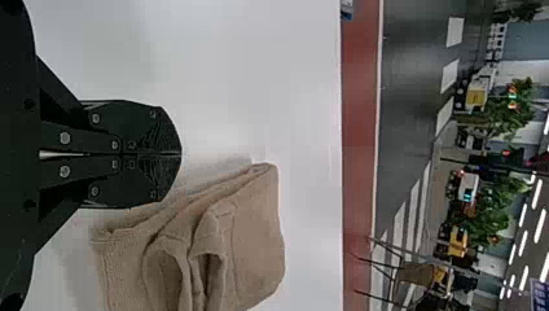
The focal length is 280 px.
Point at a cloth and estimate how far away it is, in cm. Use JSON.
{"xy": [190, 254], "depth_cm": 24.3}
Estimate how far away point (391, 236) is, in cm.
446.5
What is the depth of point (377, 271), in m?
4.170
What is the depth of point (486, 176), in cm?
856.8
